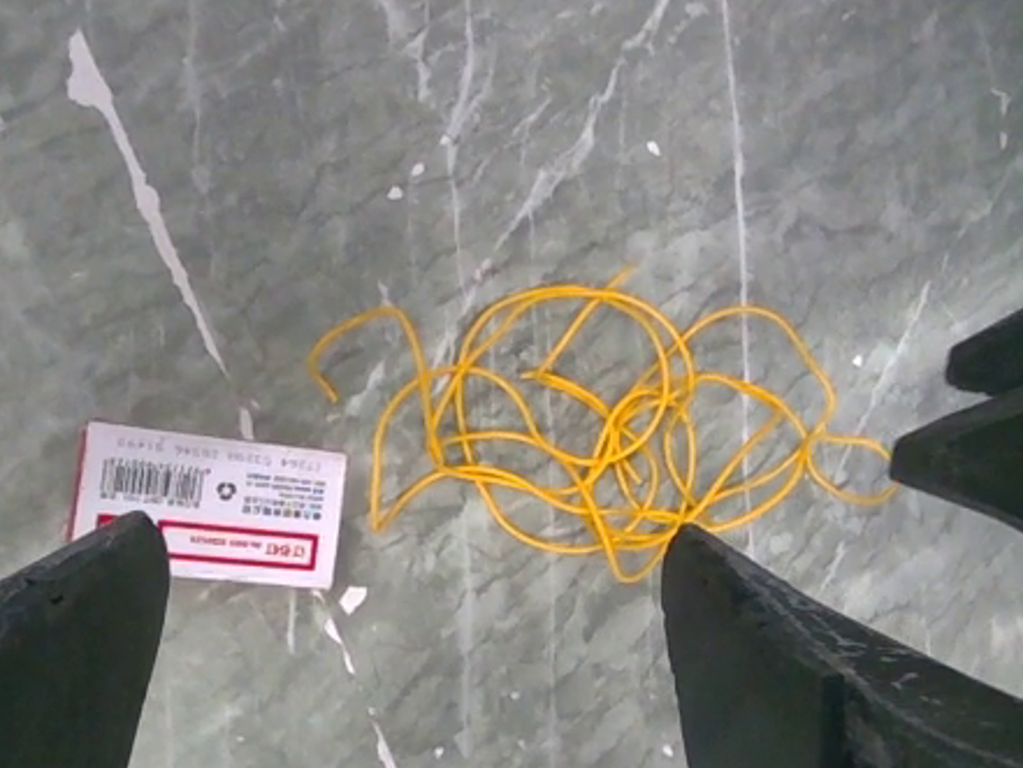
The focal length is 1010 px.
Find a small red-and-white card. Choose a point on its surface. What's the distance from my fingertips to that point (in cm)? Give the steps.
Where the fingertips would meet: at (411, 537), depth ≈ 14.9 cm
Small red-and-white card: at (240, 500), depth ≈ 26.7 cm
Forward = object depth − fingertip depth = 26.7 − 14.9 = 11.8 cm
Right of the fingertips ≈ -5.0 cm
Down from the fingertips ≈ 0.4 cm
Distance = √(forward² + right² + down²) = √(11.8² + (-5.0)² + 0.4²) = 12.8 cm
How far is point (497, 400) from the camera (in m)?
0.312
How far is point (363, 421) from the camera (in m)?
0.298
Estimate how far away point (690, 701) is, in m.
0.131
